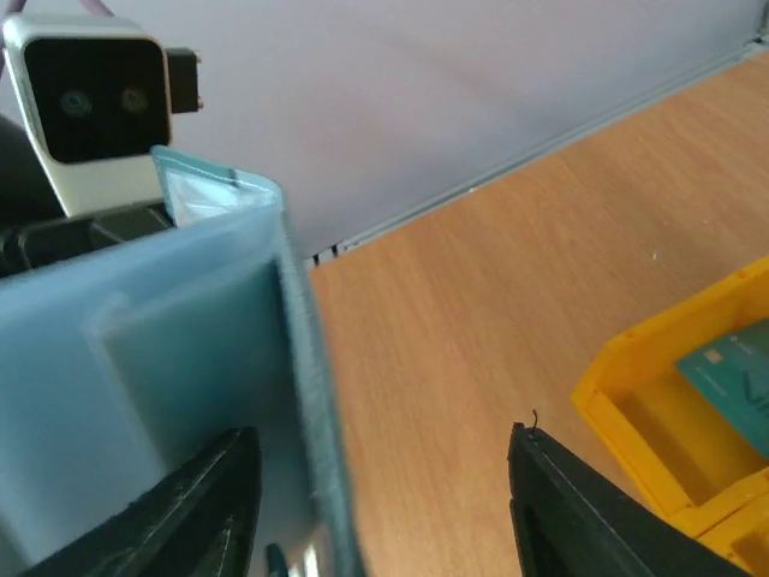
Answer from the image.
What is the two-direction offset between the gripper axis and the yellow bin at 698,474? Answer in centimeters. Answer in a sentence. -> Move the gripper 22.7 cm to the right and 19.8 cm down.
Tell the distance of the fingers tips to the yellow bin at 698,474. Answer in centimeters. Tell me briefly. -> 34.9 cm, roughly.
